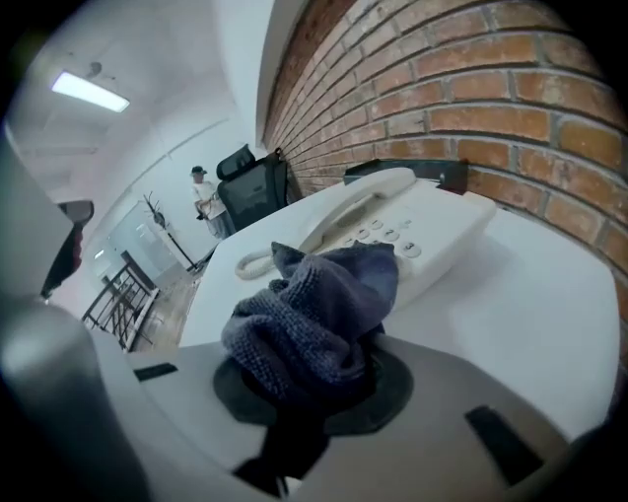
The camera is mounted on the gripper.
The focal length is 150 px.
Of the spot at (x=278, y=215) and the spot at (x=210, y=235), nearest the camera position is the spot at (x=278, y=215).
The spot at (x=210, y=235) and the spot at (x=278, y=215) sit about 2.98 m from each other.
Along the camera's viewing axis, the spot at (x=275, y=271) is 0.24 m out.
